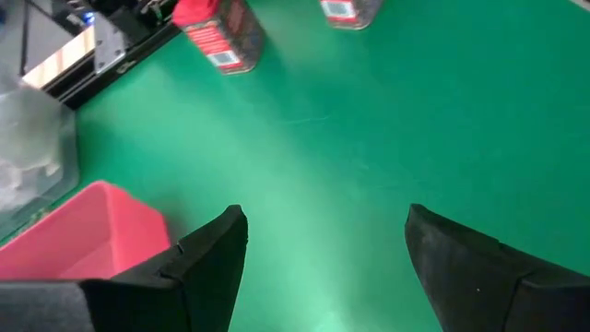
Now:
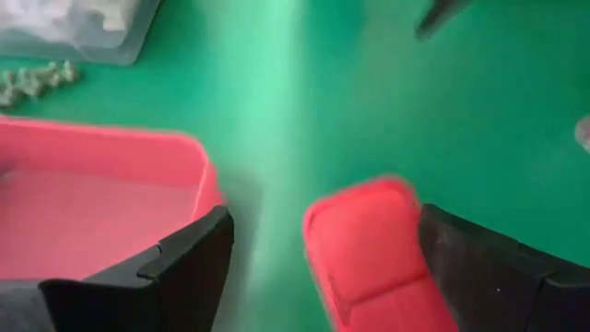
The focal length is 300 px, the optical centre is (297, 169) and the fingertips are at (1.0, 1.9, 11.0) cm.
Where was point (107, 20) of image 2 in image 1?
[47, 168]
